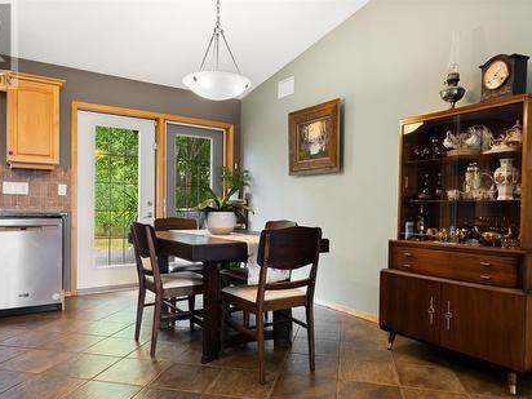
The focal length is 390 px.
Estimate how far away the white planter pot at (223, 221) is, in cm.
303.9
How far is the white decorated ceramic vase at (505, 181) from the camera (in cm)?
238.3
